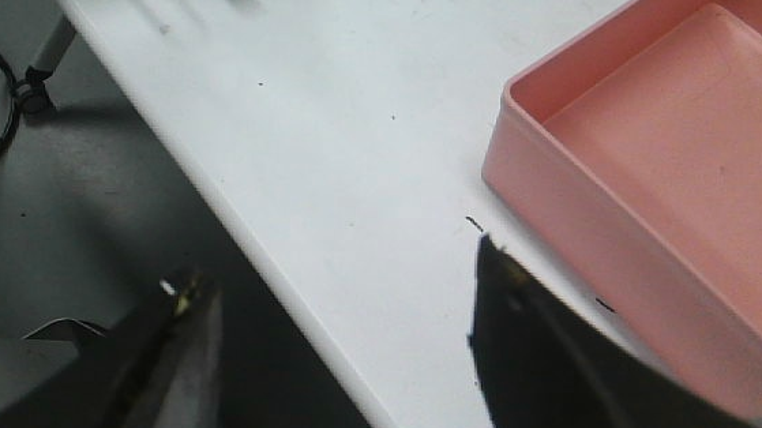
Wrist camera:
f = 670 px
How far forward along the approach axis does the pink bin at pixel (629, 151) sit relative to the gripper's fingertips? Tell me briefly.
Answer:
365mm more.
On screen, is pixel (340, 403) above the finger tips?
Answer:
No.
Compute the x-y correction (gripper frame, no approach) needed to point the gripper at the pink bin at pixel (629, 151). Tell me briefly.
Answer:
Shift 216mm right and 122mm down.
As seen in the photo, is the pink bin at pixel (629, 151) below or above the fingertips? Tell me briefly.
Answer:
The pink bin at pixel (629, 151) appears above the fingertips in the photo.
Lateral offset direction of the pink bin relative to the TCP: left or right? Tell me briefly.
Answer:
right
